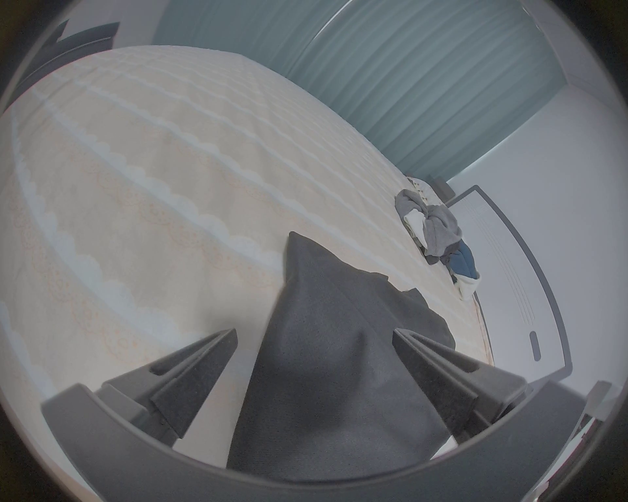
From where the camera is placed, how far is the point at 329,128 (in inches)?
19.03

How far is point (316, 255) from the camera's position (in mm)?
141

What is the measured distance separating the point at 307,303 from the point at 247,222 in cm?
8.1

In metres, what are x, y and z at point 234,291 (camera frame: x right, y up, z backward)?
(-0.052, -0.026, -0.104)

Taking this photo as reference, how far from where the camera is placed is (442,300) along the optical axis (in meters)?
0.348

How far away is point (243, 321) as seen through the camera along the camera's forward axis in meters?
0.098

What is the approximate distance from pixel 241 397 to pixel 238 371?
15 millimetres

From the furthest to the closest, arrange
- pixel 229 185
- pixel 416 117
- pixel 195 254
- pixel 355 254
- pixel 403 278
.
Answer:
pixel 416 117 > pixel 403 278 > pixel 355 254 > pixel 229 185 > pixel 195 254

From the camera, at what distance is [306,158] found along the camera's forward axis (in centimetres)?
25.6

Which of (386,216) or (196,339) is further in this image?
(386,216)

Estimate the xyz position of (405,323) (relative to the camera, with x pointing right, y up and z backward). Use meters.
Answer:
(0.102, -0.080, -0.165)

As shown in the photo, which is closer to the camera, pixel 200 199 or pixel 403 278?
pixel 200 199

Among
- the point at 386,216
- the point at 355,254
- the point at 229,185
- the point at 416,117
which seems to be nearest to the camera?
the point at 229,185

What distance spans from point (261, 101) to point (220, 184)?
0.311 m

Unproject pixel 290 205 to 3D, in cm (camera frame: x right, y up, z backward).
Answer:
(-2.5, 4.9, -17.8)

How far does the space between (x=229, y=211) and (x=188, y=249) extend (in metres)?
0.047

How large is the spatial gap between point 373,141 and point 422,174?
62.0 cm

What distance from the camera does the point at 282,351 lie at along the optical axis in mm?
95

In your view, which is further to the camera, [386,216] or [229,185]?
[386,216]

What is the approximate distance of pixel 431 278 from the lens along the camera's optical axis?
0.361 metres

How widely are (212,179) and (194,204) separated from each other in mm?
36

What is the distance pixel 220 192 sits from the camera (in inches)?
5.20

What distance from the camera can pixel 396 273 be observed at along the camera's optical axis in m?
0.251
